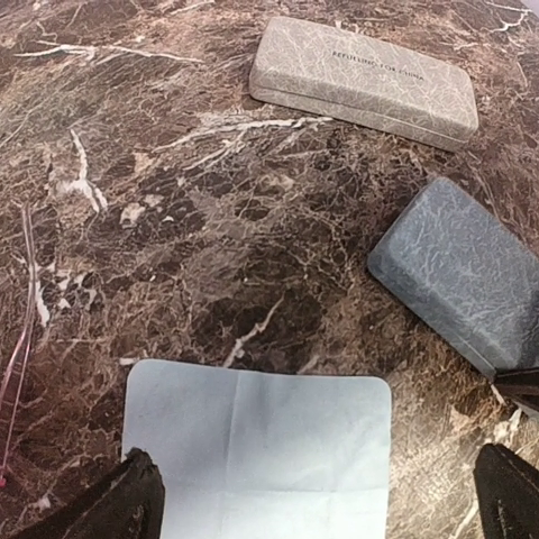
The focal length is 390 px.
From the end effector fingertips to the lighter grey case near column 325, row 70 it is 224 mm.
